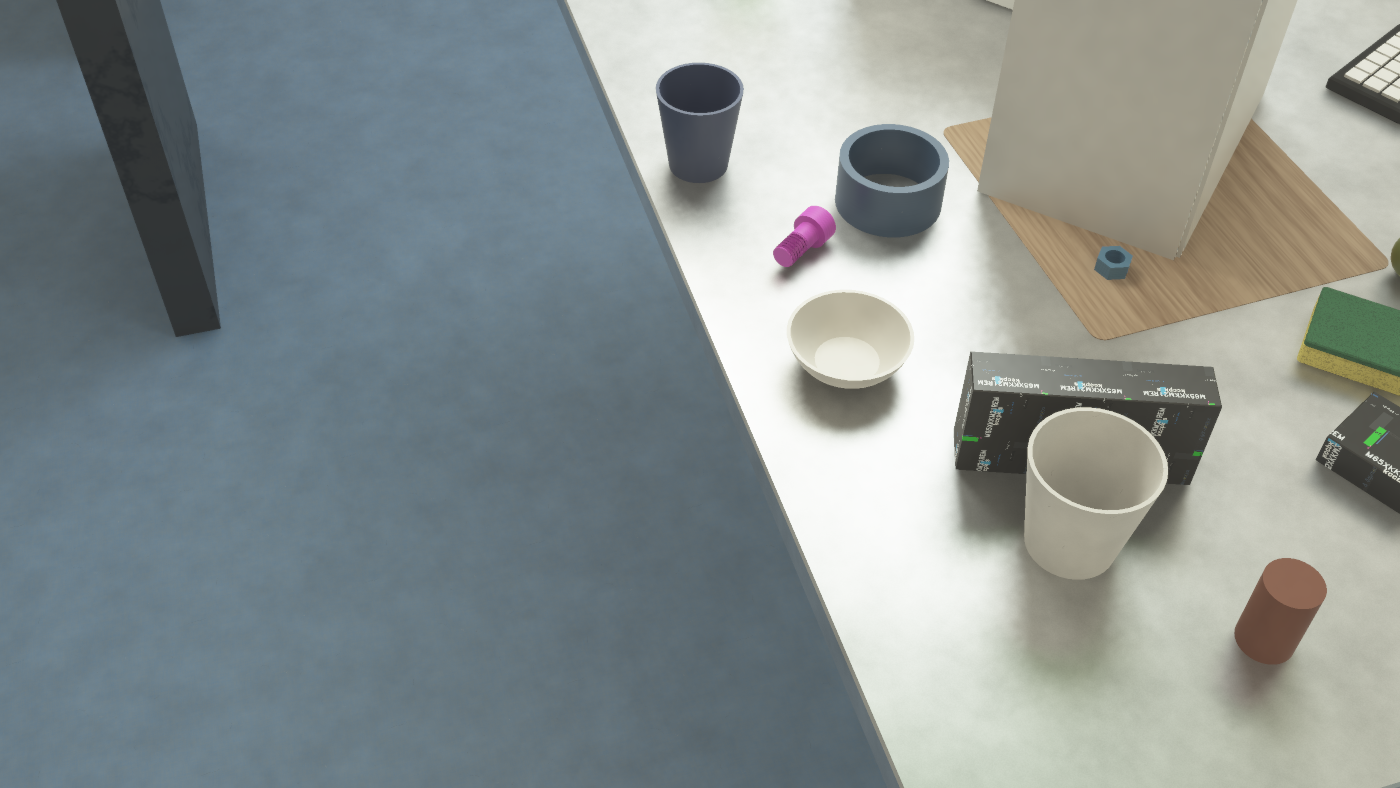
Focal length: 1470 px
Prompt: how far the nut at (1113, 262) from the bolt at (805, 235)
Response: Close to 25.6 cm.

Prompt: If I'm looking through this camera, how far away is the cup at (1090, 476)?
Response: It's about 101.7 cm away.

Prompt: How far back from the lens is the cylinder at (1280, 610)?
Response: 91.7 cm or so.

